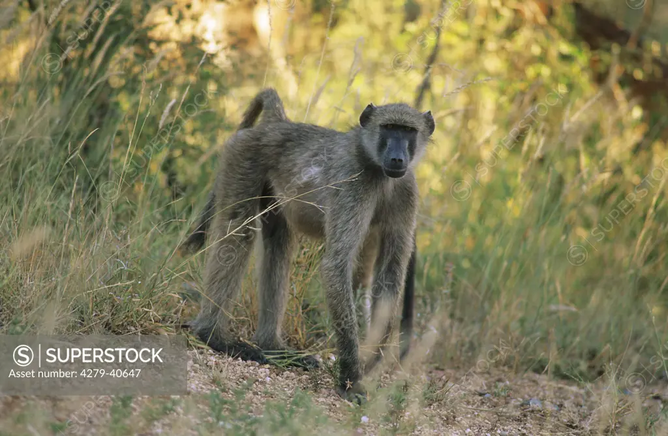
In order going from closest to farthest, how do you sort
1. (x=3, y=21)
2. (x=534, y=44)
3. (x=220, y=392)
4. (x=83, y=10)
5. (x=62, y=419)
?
1. (x=62, y=419)
2. (x=220, y=392)
3. (x=3, y=21)
4. (x=83, y=10)
5. (x=534, y=44)

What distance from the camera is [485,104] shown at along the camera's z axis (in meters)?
17.6

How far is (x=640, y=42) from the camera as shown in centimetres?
1736

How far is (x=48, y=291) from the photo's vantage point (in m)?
7.54

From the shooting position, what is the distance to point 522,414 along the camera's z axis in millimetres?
9086

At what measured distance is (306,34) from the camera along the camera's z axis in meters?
21.8

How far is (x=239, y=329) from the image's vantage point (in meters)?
9.94

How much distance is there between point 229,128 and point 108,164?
1515 mm

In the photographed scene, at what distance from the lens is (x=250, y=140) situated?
31.5ft

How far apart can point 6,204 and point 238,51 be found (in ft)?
16.4

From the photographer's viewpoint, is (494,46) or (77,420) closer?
(77,420)

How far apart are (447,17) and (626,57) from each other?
2866 millimetres

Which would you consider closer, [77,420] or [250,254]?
[77,420]

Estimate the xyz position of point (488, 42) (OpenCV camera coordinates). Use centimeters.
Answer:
(177, -202, 1725)

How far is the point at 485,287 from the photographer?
11.8 metres

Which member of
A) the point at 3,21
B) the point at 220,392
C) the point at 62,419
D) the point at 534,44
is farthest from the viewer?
the point at 534,44

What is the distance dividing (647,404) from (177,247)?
3.39 metres

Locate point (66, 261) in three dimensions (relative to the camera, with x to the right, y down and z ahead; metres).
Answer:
(-1.43, 0.23, 8.01)

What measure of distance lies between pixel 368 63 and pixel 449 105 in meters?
1.47

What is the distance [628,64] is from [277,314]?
8873 millimetres

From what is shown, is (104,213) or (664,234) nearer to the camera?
(104,213)

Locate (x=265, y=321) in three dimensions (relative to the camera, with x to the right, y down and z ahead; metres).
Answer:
(-0.43, 0.65, 9.46)

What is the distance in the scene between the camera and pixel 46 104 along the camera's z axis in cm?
1038
